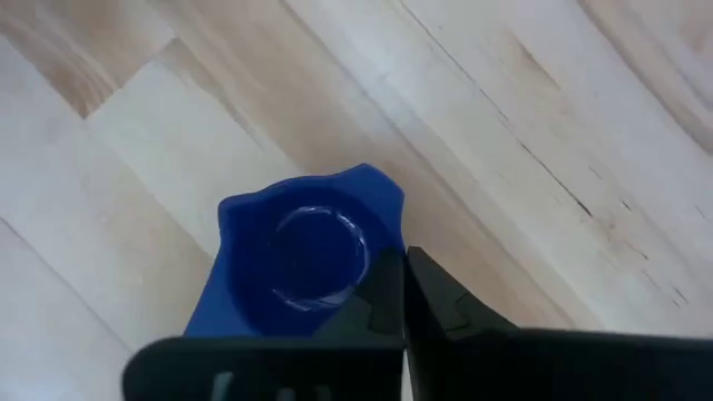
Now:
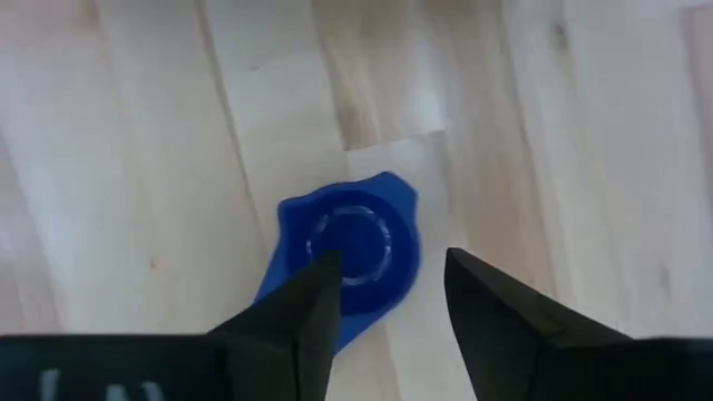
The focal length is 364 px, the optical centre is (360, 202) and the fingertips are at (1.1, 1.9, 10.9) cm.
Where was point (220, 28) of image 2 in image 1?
out of view
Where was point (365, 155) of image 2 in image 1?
[107, 109]
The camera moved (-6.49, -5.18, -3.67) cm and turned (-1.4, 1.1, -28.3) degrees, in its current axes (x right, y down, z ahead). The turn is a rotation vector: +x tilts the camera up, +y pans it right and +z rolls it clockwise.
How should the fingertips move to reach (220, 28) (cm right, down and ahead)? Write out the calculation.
Match in image 1: out of view, so can't triangulate
Depth ≈ 15.2 cm
Right of the camera ≈ -6.0 cm
Down from the camera ≈ -7.4 cm
Offset = (right, down, depth) − fingertips = (-6.0, -7.4, 15.2) − (1.1, 1.9, 10.9) = (-7.1, -9.3, 4.3) cm
If I closed now, would that point be between the fingertips? no
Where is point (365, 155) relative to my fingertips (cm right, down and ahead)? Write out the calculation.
Match in image 1: (107, 109)
Lens distortion: small
Without the rotation = (107, 109) rotated by (1.4, -1.1, 28.3) degrees = (173, -15)
Parallax in x = 173 − 365 = -192 px
Pixels from centre = 173 − 360 = -187 px
Depth = (focal length × move right − pixels from centre × move ahead) / parallax = (364 × (-6.49) − (-187) × (-3.67)) / (-192) = (-2362.36 − 686.29) / (-192) = -3048.65 / (-192) = 15.9 cm
Right of the camera = (x − centre x) × depth / focal length = (365 − 360) × 15.9 / 364 = 0.2 cm
Down from the camera = (y − centre y) × depth / focal length = (155 − 202) × 15.9 / 364 = -2.1 cm
Offset = (right, down, depth) − fingertips = (0.2, -2.1, 15.9) − (1.1, 1.9, 10.9) = (-0.9, -4.0, 5.0) cm
If I closed now, would that point be between the fingertips? no
